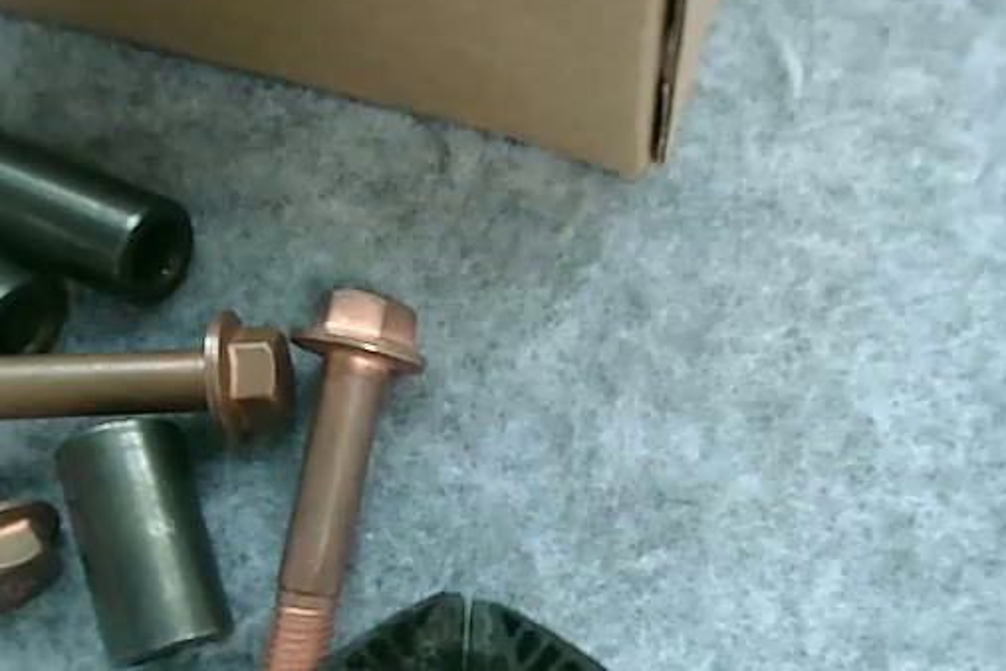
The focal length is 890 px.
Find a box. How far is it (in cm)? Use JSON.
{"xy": [372, 40], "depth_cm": 13.3}
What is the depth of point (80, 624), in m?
0.143
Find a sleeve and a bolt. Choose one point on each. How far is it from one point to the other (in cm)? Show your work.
Sleeve: pixel (147, 538), depth ≈ 12.9 cm
Bolt: pixel (332, 489), depth ≈ 12.7 cm
Difference across the image ≈ 2.8 cm
Depth difference = 12.9 − 12.7 = 0.2 cm
Distance = √(difference across the image² + depth difference²) = √(2.8² + 0.2²) = 2.8 cm
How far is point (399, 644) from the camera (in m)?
0.113
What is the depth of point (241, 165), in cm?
15.3
